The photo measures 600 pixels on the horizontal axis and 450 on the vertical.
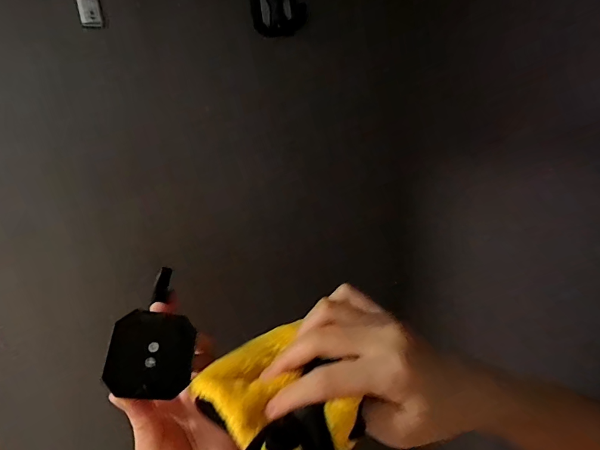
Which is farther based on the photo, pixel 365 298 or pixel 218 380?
pixel 365 298

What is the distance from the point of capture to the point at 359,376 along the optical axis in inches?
8.97

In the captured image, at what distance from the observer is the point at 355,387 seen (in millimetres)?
226

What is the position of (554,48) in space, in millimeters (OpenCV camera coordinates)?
(125, -87, 190)

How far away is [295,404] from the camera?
228 mm

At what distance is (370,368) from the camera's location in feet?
0.75

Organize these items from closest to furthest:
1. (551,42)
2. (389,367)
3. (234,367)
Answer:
(551,42)
(389,367)
(234,367)

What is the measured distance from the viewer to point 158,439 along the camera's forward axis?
0.26 metres

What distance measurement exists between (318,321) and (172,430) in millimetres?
141

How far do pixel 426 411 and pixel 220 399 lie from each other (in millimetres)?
124

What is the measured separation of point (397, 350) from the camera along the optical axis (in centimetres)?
23.5

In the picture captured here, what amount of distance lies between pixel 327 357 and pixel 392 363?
41 mm

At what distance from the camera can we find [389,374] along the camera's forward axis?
8.92 inches

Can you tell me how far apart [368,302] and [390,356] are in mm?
55

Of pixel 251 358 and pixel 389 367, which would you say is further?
pixel 251 358

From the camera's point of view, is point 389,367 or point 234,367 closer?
point 389,367

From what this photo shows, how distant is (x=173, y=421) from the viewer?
11.34 inches

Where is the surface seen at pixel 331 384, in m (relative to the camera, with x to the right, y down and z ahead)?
(0.019, 0.094, 0.228)

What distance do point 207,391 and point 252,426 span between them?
3.6 cm

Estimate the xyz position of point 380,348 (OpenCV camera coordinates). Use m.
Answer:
(0.049, 0.076, 0.237)

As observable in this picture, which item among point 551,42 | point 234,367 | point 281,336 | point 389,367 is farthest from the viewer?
point 281,336

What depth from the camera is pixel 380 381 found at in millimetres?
226
